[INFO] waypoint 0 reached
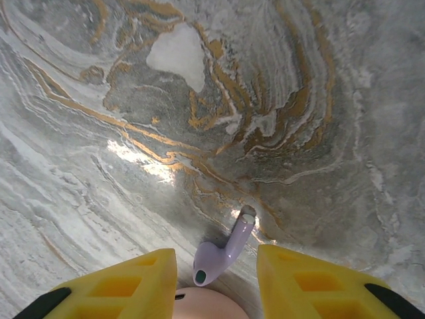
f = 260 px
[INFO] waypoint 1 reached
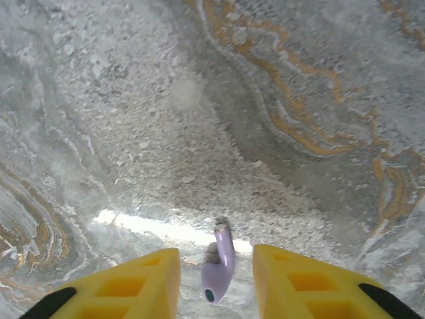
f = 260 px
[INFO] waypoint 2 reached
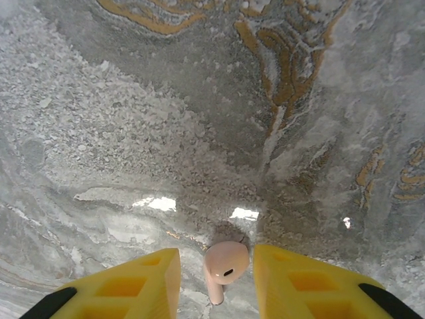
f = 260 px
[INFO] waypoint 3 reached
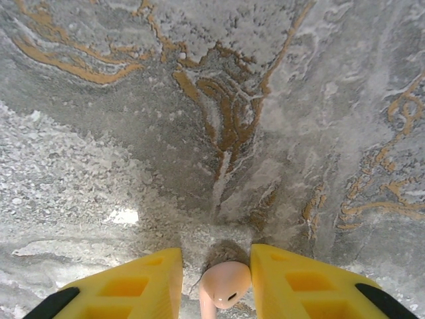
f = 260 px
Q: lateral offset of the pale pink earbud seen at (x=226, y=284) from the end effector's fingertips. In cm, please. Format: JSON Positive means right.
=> {"right_cm": 0.3}
